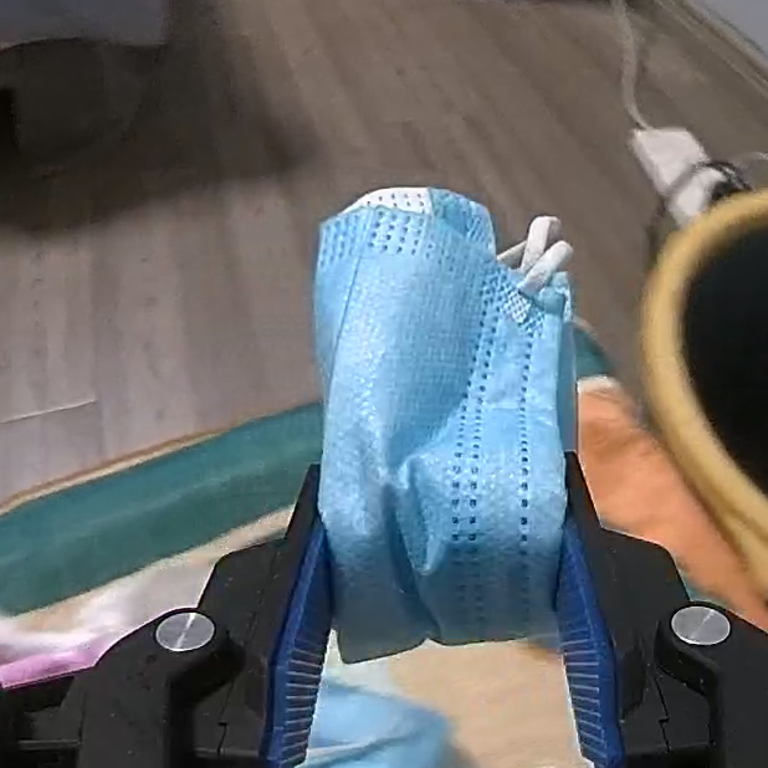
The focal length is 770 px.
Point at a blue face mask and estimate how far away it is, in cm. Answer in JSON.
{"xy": [444, 342], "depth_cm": 12.9}
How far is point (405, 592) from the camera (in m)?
0.109
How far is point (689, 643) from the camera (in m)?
0.074
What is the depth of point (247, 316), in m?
0.669
